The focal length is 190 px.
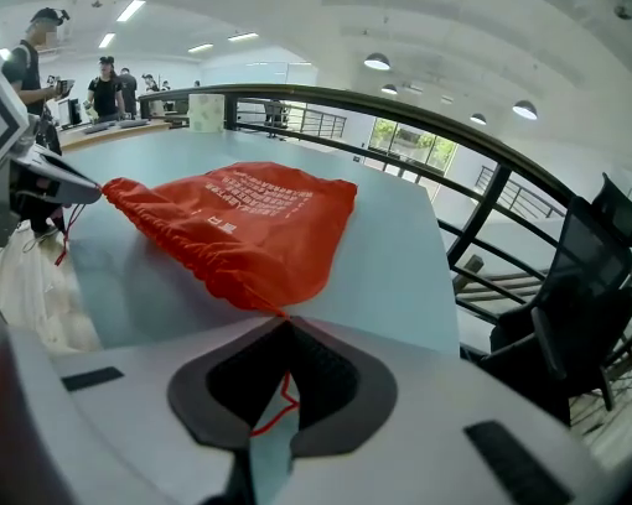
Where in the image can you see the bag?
[247,227]

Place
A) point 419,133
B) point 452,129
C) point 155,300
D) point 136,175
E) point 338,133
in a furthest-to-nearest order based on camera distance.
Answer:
point 338,133
point 419,133
point 452,129
point 136,175
point 155,300

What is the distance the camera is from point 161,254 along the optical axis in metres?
0.156

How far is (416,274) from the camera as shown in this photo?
0.237 metres

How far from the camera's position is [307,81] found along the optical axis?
3.816 meters

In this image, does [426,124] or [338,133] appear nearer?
[426,124]

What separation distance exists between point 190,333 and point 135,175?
387mm

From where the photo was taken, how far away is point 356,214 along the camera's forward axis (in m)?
0.323

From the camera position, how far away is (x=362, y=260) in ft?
0.767

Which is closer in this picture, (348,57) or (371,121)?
(348,57)

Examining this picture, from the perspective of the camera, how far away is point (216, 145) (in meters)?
0.510

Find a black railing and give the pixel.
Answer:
(481, 202)

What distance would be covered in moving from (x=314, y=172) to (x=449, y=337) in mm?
432

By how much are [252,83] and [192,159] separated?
690mm

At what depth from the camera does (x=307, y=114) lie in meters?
4.289

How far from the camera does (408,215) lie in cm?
37.4

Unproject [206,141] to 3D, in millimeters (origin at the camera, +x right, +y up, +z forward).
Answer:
(-396, 399, 532)

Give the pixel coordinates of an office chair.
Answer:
(586,289)

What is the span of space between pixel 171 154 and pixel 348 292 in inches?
22.50

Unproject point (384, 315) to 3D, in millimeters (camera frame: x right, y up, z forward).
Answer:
(68, -62, 180)
